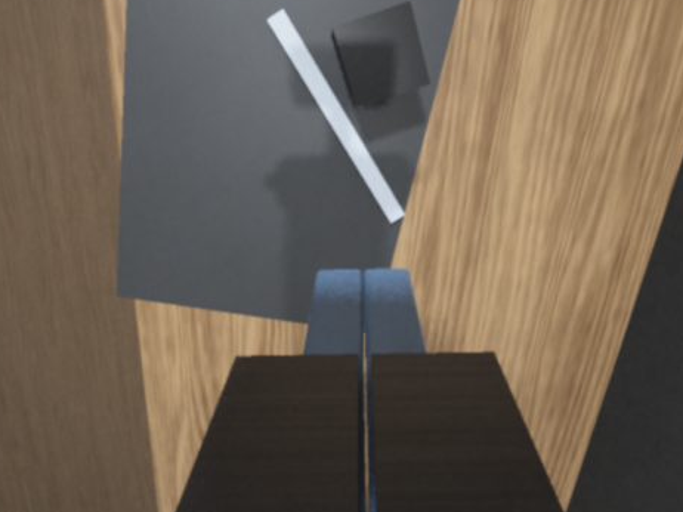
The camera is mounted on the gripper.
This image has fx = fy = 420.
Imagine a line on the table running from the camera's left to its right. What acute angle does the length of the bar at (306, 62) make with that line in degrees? 58°
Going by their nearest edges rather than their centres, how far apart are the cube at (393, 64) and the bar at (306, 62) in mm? 9 millimeters
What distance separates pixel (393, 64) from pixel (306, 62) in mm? 80 millimeters
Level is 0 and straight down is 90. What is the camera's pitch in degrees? 68°
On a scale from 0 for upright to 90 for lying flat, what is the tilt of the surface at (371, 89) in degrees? 90°
